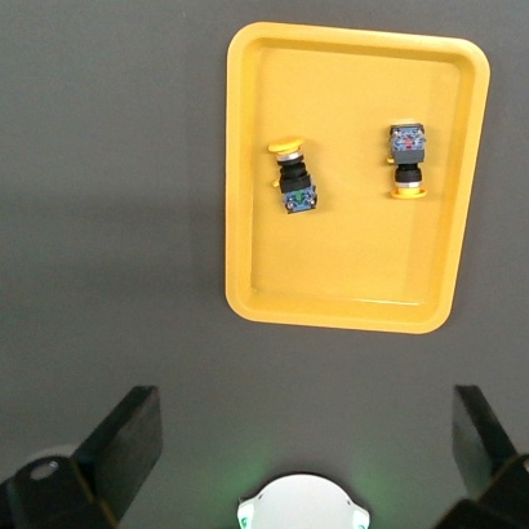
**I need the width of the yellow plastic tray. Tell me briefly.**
Looks like 260 mm.

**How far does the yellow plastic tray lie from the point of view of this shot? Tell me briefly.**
About 595 mm from the camera.

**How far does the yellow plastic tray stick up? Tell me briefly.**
Its top is 30 mm up.

